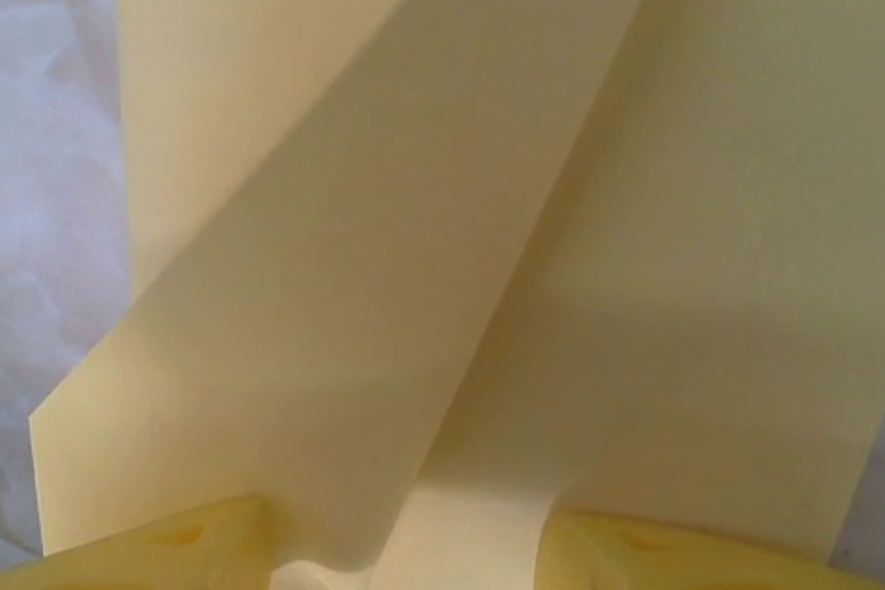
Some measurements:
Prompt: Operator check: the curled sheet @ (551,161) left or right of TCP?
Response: right

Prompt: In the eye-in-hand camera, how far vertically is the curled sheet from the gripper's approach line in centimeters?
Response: 4.8 up

